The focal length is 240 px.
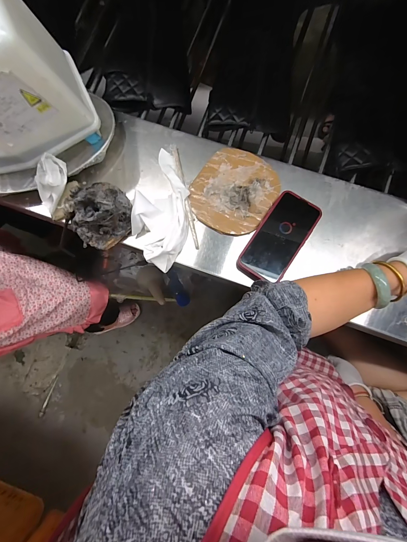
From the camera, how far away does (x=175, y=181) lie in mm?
419

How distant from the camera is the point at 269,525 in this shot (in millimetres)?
119

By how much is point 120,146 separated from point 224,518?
0.54 meters

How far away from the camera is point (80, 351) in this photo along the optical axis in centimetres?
113.7

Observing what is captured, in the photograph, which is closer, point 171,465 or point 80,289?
point 171,465

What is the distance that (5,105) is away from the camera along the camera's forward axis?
317 mm

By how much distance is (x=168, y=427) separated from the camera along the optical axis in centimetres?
15.0

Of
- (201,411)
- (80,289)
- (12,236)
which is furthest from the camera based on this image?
(12,236)

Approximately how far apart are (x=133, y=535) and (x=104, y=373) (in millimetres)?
1163

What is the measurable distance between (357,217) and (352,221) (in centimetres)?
1.2

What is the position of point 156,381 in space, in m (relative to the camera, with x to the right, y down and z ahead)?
(-0.038, 0.090, 0.190)

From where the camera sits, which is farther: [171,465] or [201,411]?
[201,411]

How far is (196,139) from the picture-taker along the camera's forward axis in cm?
45.3

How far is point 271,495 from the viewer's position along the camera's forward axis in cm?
12.8

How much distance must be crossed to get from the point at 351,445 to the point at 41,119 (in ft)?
1.78

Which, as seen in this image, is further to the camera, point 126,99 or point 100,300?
point 100,300

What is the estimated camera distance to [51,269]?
71.3 centimetres

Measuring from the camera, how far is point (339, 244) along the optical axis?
0.41 metres

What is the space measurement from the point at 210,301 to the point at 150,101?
0.79 meters

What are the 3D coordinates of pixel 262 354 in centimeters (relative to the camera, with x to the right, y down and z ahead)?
(6.0, 8.5, 23.6)

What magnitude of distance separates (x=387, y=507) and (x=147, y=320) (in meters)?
1.03

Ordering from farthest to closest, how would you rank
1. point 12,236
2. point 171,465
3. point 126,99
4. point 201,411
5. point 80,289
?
point 12,236 > point 80,289 > point 126,99 > point 201,411 > point 171,465

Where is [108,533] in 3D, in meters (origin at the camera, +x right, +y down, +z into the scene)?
(-0.047, 0.131, 0.115)
